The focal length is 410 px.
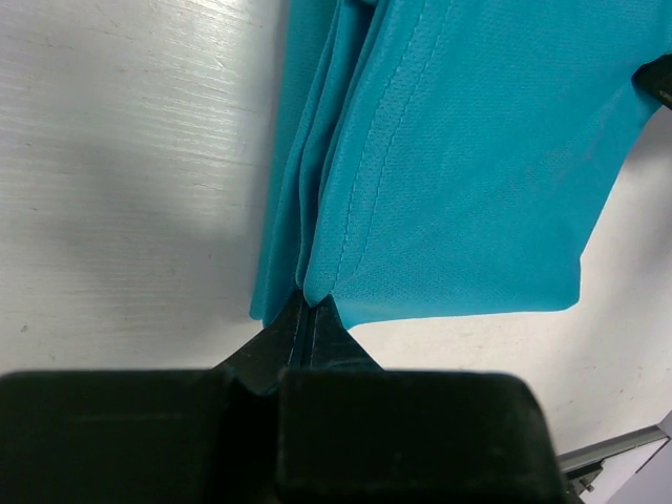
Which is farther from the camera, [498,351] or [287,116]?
[498,351]

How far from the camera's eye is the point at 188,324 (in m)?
0.176

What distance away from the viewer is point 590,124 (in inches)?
7.36

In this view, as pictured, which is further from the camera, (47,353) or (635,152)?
(635,152)

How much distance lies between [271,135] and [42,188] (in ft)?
0.246

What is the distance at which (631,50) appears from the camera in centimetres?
17.0

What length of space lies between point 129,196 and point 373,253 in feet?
0.291

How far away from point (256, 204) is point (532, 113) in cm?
11.8

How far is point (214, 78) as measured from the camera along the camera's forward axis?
131mm

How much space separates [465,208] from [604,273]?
19.7 centimetres

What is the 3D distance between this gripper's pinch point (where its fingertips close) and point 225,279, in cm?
4.4

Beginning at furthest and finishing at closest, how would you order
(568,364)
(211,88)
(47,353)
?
(568,364), (47,353), (211,88)

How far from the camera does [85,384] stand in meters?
0.034

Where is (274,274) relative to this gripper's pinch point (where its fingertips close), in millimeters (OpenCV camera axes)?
(-15, -10, 6)

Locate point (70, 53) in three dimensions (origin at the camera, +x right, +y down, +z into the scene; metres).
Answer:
(-0.071, -0.056, 0.113)

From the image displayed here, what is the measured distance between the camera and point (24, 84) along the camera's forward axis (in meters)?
0.112

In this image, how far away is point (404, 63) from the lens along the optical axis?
0.416 feet

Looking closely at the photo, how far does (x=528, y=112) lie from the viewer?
165 mm

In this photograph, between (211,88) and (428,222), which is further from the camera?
(428,222)

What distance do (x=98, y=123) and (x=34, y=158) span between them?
0.070 ft

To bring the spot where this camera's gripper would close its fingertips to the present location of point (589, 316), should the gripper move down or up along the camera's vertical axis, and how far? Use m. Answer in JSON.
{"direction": "down", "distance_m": 0.032}

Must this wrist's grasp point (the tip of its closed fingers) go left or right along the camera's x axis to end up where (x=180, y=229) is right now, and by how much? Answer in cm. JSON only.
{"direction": "left", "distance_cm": 4.9}

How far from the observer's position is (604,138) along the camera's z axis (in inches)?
7.65

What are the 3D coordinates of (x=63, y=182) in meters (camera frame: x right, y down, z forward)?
(-0.083, -0.023, 0.128)

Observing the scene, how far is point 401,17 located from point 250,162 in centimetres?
6.8

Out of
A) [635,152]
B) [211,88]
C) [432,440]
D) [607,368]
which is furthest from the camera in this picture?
[607,368]

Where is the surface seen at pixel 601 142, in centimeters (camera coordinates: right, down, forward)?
(13.0, -5.4, 19.5)
